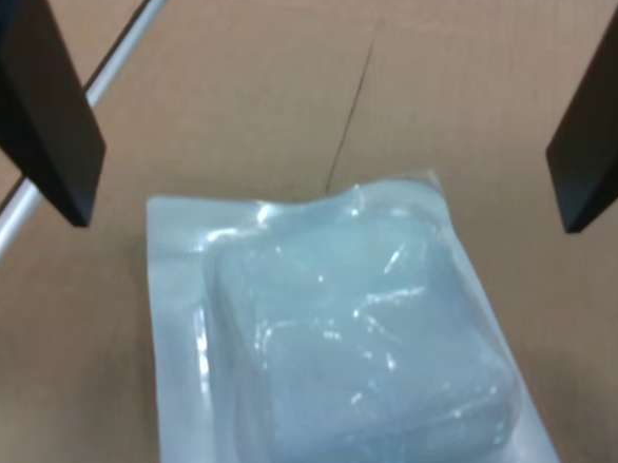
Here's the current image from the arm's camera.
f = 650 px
(1) Point (x=405, y=91) or point (x=208, y=326): which one is farther away from the camera?
Solution: Point (x=405, y=91)
(2) In this image, which is closer: the packet located at (x=333, y=329) or point (x=146, y=204)?
Solution: The packet located at (x=333, y=329)
(3) In three-dimensional space, how far apart are point (x=146, y=204) and point (x=208, y=326)?
Solution: ~46 mm
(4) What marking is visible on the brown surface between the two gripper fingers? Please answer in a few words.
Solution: A thin dark line
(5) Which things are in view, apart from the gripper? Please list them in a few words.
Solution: A pale plastic-wrapped packet, a brown surface and a light-coloured strip
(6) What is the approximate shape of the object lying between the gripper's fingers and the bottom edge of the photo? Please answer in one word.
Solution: Square
(7) Where along the depth axis is point (x=399, y=303), counting from the camera?
Solution: ~134 mm
